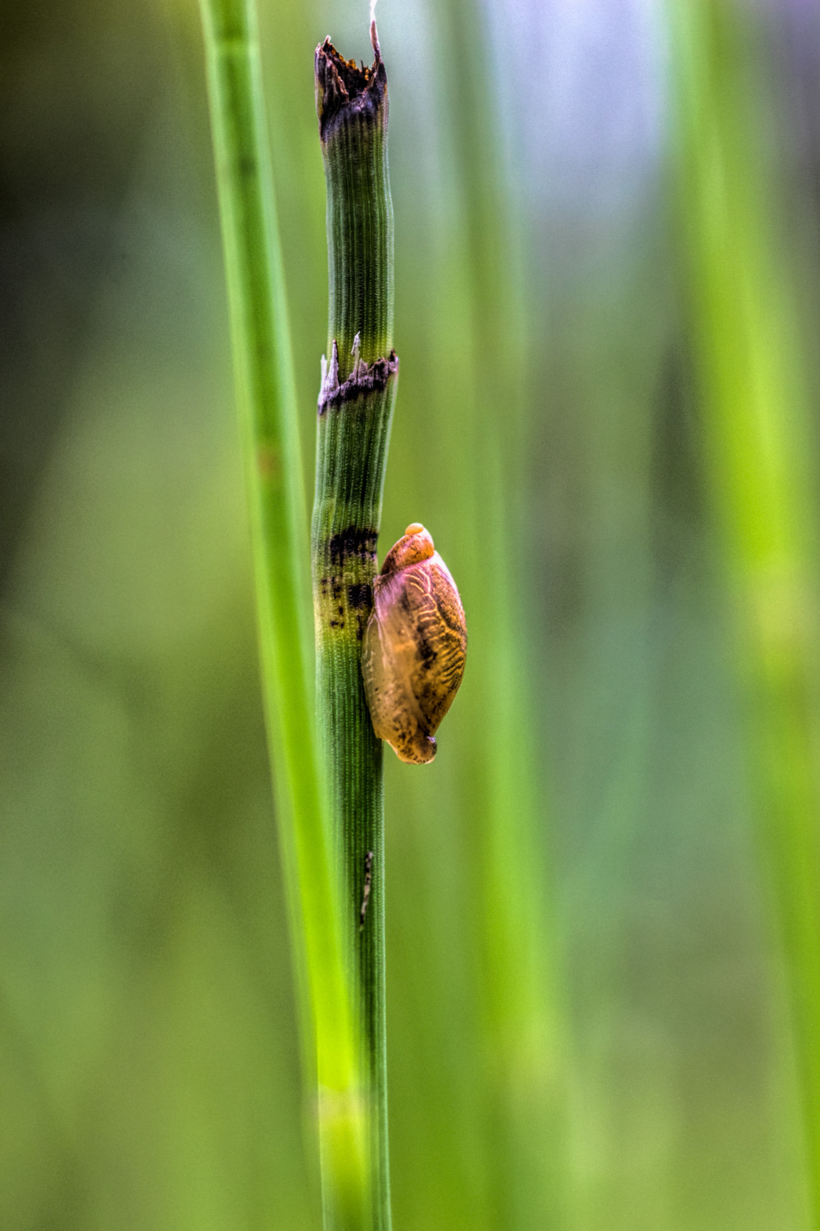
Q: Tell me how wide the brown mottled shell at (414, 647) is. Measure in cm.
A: About 0.6 cm, judging by the image.
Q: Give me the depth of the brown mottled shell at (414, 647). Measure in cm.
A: Its depth is about 7.2 cm.
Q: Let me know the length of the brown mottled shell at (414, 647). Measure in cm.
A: Around 1.4 cm long.
